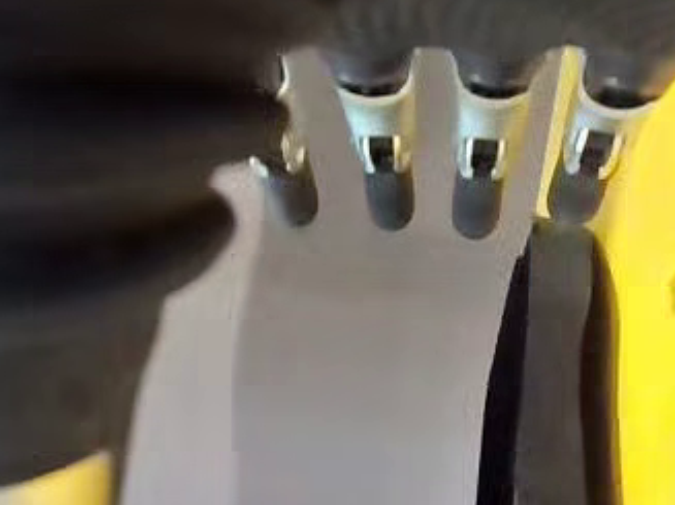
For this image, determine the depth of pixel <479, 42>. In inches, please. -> 3.7
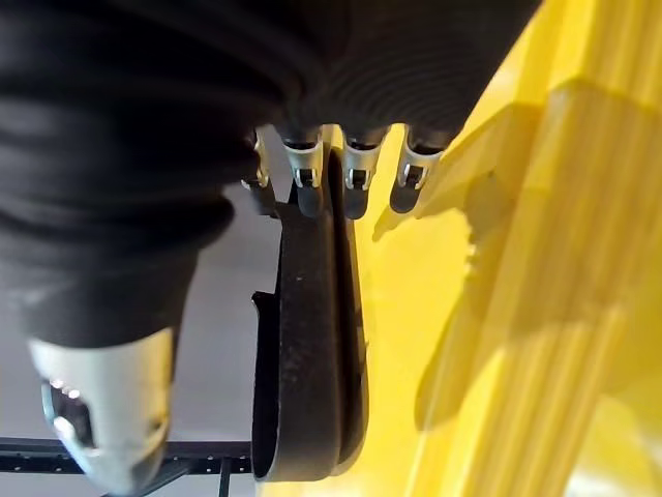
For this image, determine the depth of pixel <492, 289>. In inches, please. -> 5.3
